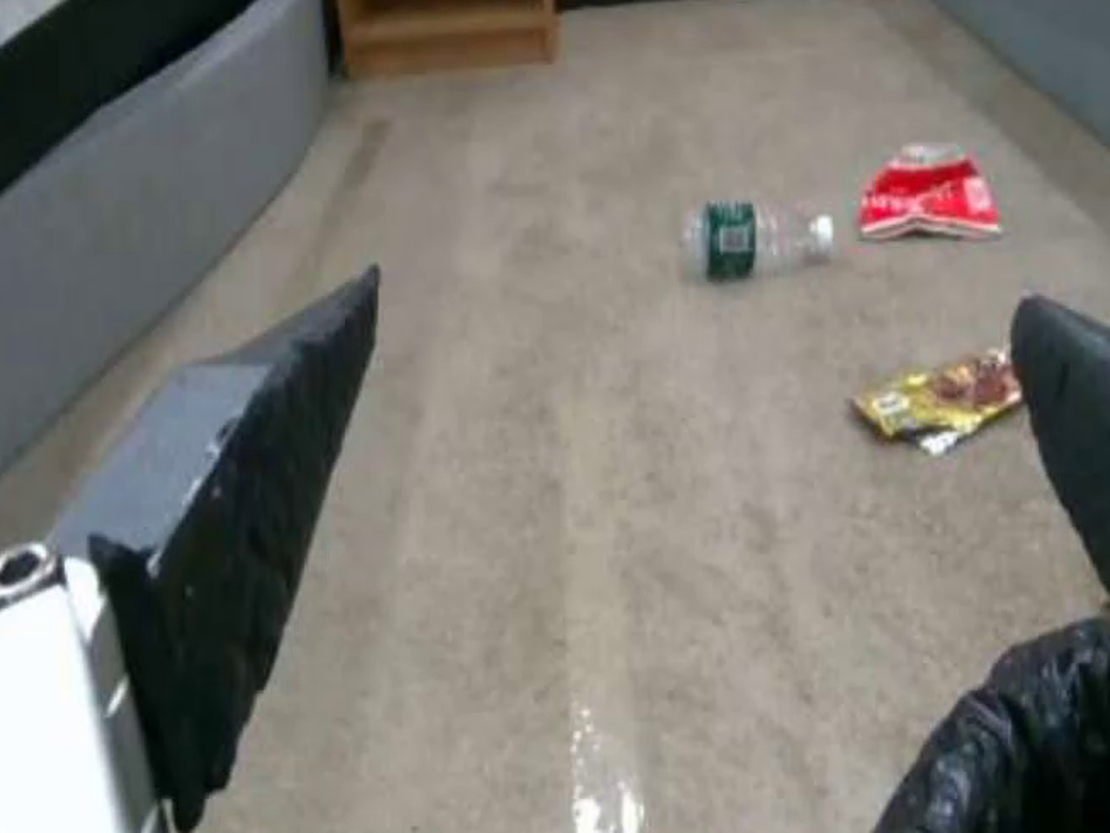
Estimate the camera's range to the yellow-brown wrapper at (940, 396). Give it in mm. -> 765mm.
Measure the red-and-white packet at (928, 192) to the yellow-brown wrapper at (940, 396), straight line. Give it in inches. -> 13.0in.
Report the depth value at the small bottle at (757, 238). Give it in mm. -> 951mm.
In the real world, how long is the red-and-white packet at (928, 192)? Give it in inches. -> 6.1in.
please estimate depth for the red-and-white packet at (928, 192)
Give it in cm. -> 103.3cm.
